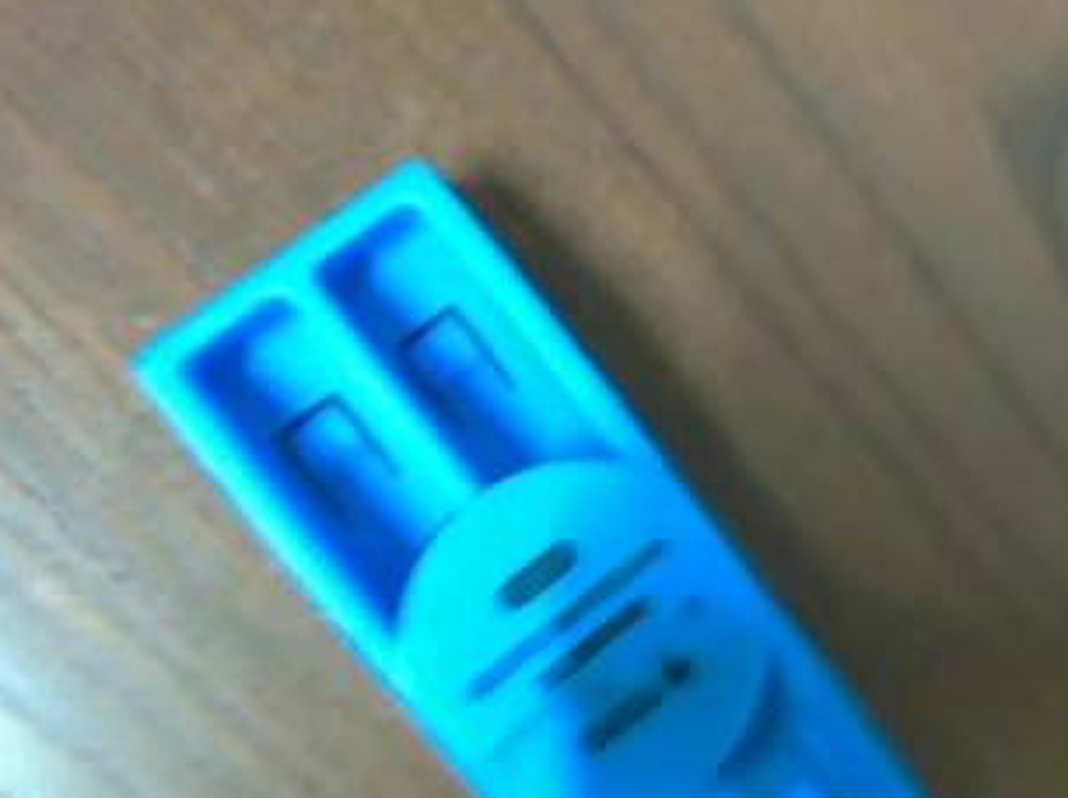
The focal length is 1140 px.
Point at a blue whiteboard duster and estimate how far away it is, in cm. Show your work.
Position in the image: (393, 411)
Opposite edges: (426, 726), (699, 508)
Apparent size = sqrt((699 - 426)**2 + (726 - 508)**2) = 349 px
Real size ~ 5.0 cm
Distance = focal length * real size / apparent size = 1140 * 5.0 / 349 = 16.3 cm
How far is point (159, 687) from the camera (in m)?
0.176
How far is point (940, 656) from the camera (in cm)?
20.6
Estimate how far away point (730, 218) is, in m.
0.196
